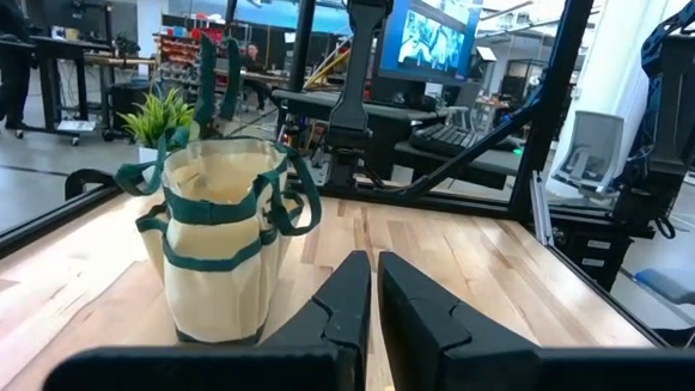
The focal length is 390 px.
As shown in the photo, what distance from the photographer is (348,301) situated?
74mm

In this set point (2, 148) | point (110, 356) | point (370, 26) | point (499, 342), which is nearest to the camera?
point (110, 356)

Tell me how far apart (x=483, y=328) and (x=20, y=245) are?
0.43 metres

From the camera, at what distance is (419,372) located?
70 millimetres

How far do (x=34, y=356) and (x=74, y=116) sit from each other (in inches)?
141.84

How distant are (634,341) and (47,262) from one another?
21.39 inches

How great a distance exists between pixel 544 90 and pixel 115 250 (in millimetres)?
659

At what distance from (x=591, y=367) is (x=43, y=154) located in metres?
3.14

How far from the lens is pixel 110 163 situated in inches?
98.37

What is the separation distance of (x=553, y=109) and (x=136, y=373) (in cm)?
73.2

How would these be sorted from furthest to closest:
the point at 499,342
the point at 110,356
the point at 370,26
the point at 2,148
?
the point at 2,148 > the point at 370,26 > the point at 499,342 > the point at 110,356

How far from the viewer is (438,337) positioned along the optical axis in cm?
6.2

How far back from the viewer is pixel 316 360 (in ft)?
0.12

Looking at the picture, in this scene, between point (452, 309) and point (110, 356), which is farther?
point (452, 309)

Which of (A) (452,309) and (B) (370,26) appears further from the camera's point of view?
(B) (370,26)

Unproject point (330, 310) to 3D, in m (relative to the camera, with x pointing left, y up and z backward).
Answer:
(0.003, -0.021, -0.070)

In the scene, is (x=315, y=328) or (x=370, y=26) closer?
(x=315, y=328)

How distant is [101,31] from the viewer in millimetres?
3058

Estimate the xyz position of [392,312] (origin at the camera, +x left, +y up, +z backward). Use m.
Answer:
(-0.010, -0.026, -0.085)

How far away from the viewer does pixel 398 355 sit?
0.272 feet

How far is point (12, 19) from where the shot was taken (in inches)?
105.88

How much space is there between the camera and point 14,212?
71.32 inches

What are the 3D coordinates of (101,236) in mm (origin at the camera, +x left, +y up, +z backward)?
(246, -41, -378)
